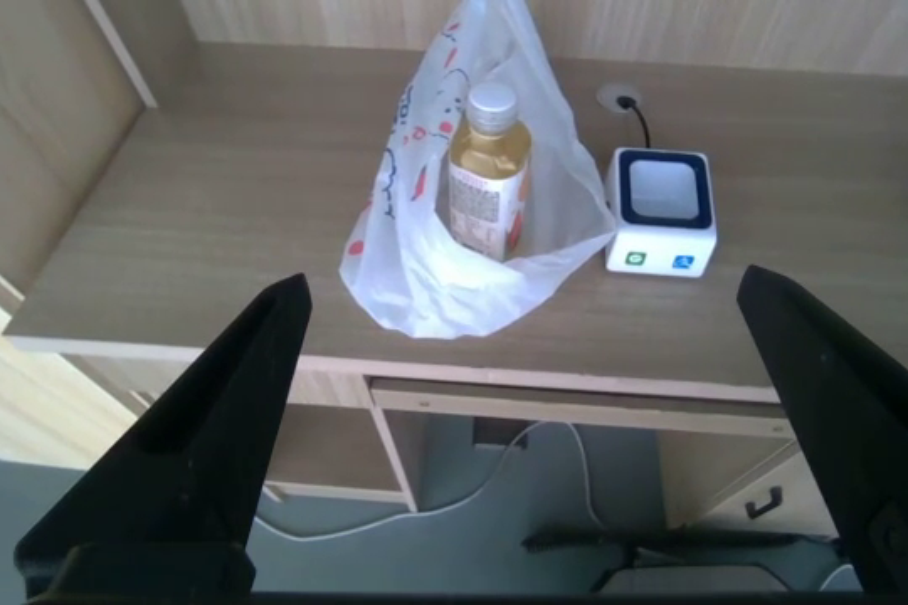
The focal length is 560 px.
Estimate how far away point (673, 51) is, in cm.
71.7
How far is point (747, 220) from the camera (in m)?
0.583
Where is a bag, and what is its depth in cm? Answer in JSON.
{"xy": [439, 293], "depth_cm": 44.1}
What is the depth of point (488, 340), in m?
0.500
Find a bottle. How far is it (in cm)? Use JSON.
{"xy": [491, 142], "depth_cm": 42.7}
